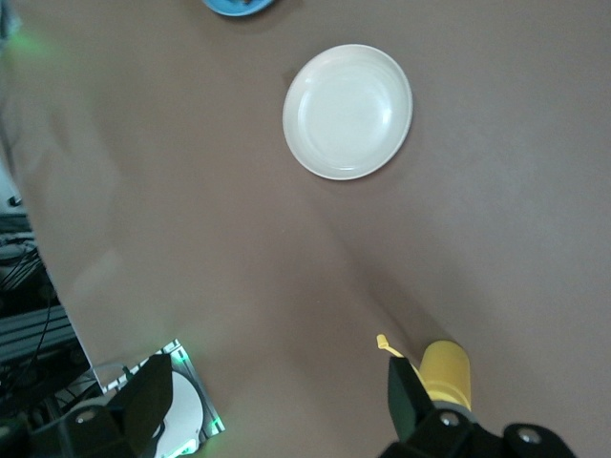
(1) Please tell me how far I should go up or down in the end effector's frame to center on the bottle at (441,367). [centimeters]
Solution: down: 13.4
(2) How far forward is the bottle at (441,367), measured from the fingertips along where the gripper points (centimeters)? Leave out the unit.
Solution: 25.6
(3) Left of the end effector or right of it, where's the bottle at (441,367)?
Solution: right
